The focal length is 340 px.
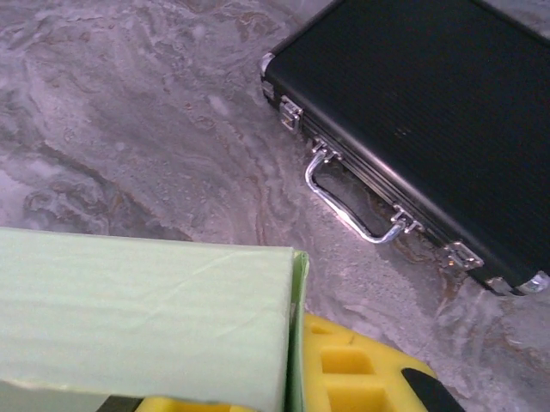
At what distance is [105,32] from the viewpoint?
1.349 ft

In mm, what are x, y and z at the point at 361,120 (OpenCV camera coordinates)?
(72, -73, 284)

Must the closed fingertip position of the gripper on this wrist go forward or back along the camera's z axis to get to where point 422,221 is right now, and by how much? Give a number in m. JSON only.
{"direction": "forward", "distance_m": 0.187}

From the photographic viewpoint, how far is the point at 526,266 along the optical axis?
0.781 feet

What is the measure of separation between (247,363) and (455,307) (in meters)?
0.292

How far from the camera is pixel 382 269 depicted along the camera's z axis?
1.005ft

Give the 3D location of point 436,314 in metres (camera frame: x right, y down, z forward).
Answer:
(0.141, 0.095, 0.292)

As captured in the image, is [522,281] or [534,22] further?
[534,22]

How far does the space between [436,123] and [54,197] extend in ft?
1.222

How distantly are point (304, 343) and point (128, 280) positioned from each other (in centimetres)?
4.1

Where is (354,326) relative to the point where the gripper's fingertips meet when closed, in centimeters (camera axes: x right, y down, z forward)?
(6.7, 7.0, 19.8)

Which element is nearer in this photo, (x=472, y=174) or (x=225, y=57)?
(x=472, y=174)

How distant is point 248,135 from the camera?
35.6cm

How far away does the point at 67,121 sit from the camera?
14.62 inches

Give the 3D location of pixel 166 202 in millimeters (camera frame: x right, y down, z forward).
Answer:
(-110, -4, 336)

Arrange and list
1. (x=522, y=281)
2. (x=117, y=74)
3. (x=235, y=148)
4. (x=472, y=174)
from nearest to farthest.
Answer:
1. (x=522, y=281)
2. (x=472, y=174)
3. (x=235, y=148)
4. (x=117, y=74)

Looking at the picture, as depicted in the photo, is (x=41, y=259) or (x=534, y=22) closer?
(x=41, y=259)

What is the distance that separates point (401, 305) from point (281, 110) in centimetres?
21.1

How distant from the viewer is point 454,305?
29.4cm

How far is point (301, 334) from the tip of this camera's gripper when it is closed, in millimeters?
20

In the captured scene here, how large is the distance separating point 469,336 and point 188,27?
0.446 metres

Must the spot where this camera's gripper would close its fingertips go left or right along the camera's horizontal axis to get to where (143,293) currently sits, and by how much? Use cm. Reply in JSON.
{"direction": "left", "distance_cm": 2.9}

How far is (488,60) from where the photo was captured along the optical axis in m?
0.297

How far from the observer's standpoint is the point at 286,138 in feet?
1.160

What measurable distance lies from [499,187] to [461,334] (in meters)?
0.129

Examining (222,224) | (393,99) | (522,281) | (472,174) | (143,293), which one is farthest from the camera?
(222,224)

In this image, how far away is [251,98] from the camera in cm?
37.1
